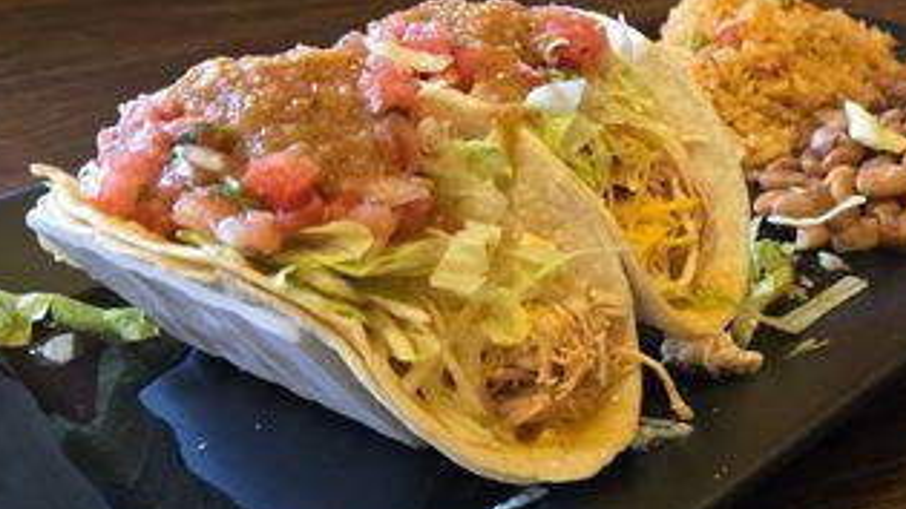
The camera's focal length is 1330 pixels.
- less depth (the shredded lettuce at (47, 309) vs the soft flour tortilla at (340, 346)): The soft flour tortilla
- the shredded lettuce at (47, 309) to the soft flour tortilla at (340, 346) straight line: 4 in
